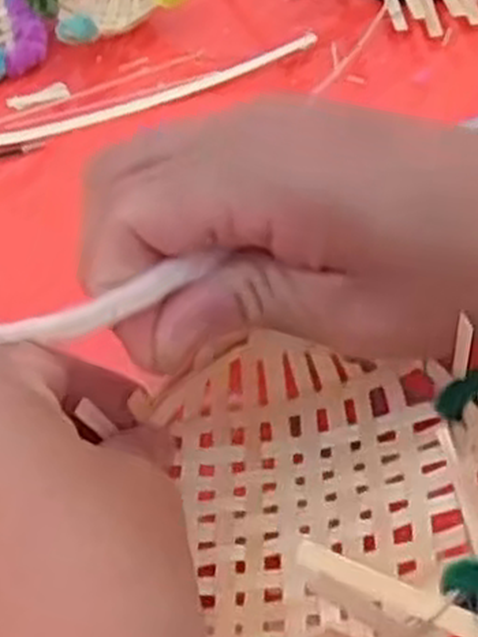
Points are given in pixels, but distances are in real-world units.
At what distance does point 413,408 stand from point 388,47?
0.629 feet

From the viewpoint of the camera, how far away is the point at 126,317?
22.8 centimetres

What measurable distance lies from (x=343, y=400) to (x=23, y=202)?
0.157 meters

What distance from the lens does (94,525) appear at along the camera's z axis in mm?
182

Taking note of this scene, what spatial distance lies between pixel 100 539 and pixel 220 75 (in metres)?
0.254

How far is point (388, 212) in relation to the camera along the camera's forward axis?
8.49 inches

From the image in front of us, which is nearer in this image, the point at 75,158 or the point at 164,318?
the point at 164,318

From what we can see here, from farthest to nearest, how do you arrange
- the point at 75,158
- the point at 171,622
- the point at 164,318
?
the point at 75,158, the point at 164,318, the point at 171,622

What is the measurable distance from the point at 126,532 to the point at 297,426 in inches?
4.11

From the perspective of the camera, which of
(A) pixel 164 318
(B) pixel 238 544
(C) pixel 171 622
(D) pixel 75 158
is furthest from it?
(D) pixel 75 158

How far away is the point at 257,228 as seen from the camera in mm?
220

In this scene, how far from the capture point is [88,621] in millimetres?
170

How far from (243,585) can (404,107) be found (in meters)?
0.218

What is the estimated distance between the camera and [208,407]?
28.6cm

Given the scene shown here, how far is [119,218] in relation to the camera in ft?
0.743

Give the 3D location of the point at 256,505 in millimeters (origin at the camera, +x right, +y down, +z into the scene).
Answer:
(5, 51, 264)

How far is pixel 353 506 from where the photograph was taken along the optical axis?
255mm

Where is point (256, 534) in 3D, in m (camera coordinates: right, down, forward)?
(0.004, 0.057, 0.257)

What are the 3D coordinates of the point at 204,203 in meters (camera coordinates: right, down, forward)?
(-0.008, -0.026, 0.219)

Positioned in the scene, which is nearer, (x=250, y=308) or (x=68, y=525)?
(x=68, y=525)

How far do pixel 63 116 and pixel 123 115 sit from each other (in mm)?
25

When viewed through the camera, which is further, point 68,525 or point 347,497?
point 347,497

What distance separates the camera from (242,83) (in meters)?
0.390
